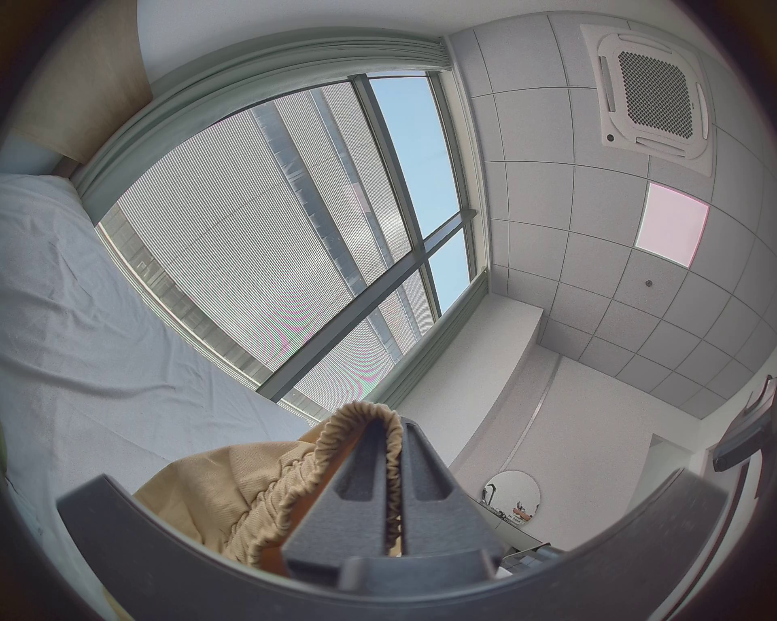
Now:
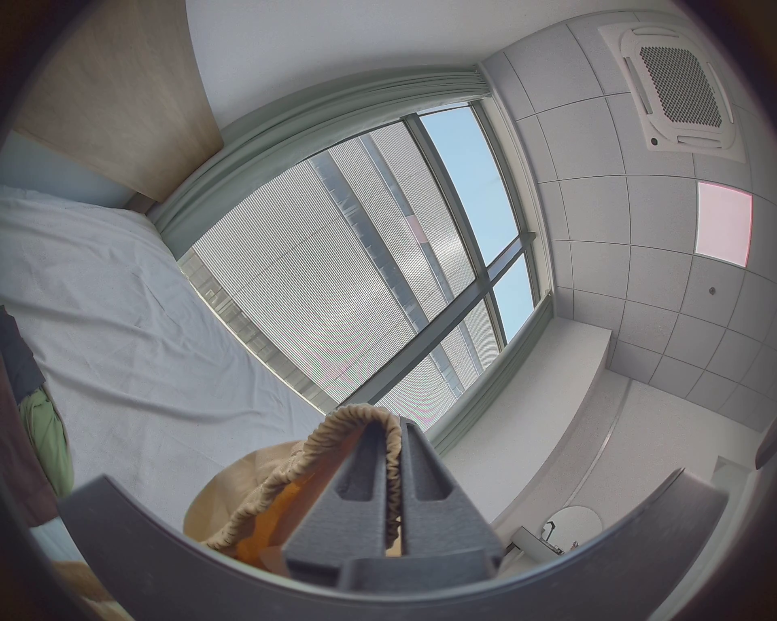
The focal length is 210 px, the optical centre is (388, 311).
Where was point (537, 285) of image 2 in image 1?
[474, 261]
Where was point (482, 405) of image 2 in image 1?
[416, 374]
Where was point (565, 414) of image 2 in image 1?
[495, 384]
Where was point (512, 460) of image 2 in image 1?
[446, 427]
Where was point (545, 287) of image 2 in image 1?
[482, 263]
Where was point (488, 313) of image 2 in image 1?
[423, 285]
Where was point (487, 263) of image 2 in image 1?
[424, 236]
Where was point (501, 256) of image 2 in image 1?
[439, 230]
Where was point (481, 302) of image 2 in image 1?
[416, 273]
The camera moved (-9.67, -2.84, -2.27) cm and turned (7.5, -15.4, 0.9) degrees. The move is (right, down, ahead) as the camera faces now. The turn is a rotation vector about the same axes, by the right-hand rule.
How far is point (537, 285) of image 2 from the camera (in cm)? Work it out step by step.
In image 1: (474, 261)
Lens distortion: too large to triangulate
Estimated depth ≈ 227.7 cm
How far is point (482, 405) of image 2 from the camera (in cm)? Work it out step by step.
In image 1: (416, 374)
Lens distortion: too large to triangulate
Estimated depth ≈ 185.5 cm
